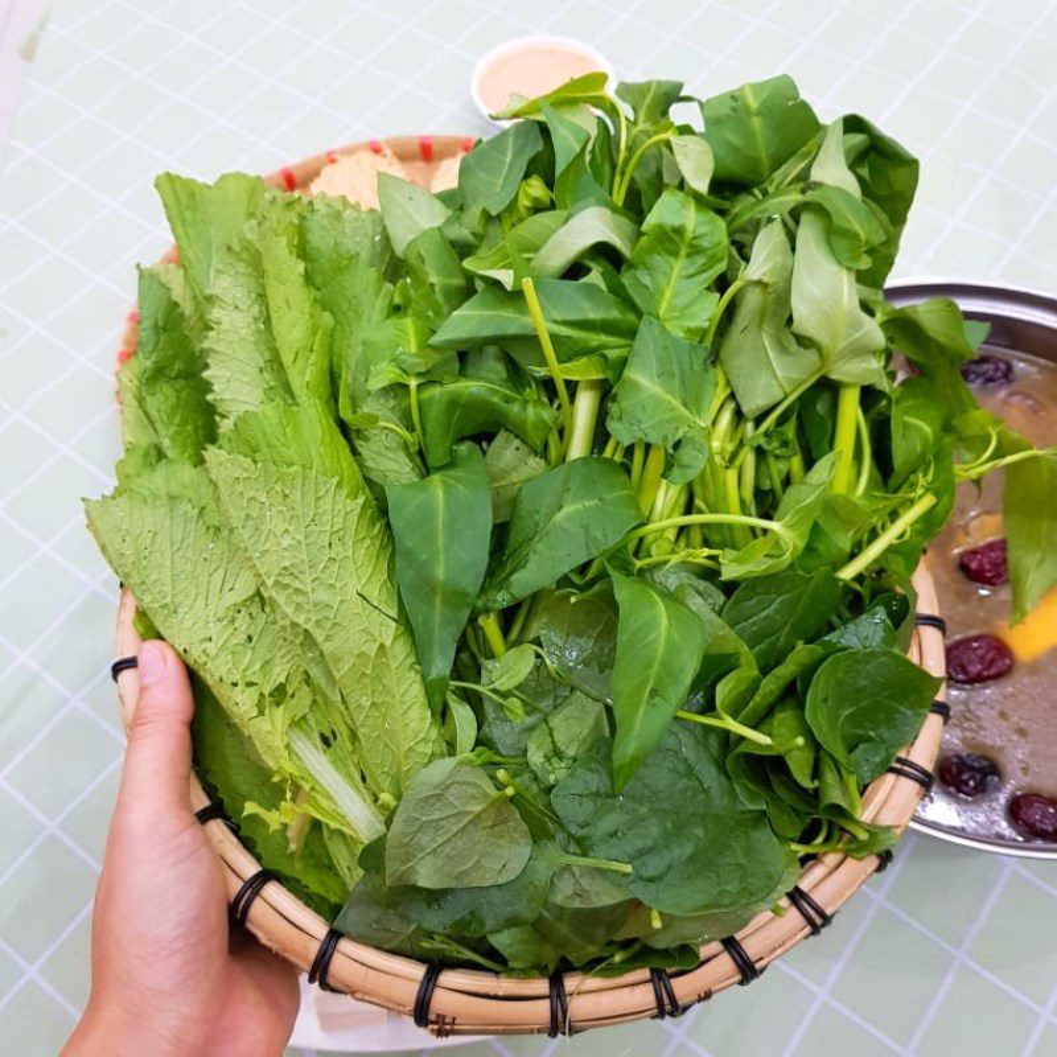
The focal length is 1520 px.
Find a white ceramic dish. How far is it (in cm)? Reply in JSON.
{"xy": [531, 45], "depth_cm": 85.5}
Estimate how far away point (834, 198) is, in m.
0.521
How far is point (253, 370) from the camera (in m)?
0.552
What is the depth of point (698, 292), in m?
0.533
